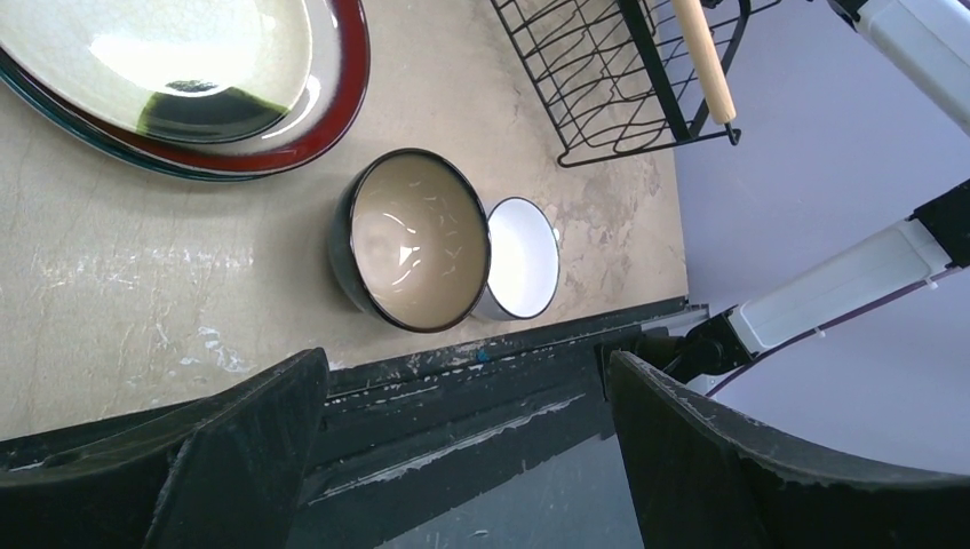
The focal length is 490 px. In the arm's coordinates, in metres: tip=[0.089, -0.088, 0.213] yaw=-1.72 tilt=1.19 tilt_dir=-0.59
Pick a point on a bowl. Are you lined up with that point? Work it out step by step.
Bowl: at (408, 245)
Going straight down, the gripper lands at: (215, 354)
Error right in the picture ≈ 0.131 m
Error up in the picture ≈ 0.088 m
Picture right, in the arm's axes = (cos(yaw), sin(yaw)) = (cos(-1.72), sin(-1.72)) = (-0.149, -0.989)
Picture up, in the arm's axes = (-sin(yaw), cos(yaw)) = (0.989, -0.149)
Move = error right · picture right + error up · picture up = 0.131 · (-0.149, -0.989) + 0.088 · (0.989, -0.149) = (0.068, -0.143) m
Target = tip + move = (0.089, -0.088) + (0.068, -0.143) = (0.157, -0.231) m
Length of the move = √(0.068² + (-0.143)²) = 0.158 m
Lined up (within 0.02 m)? 0.158 ≥ 0.02, so no
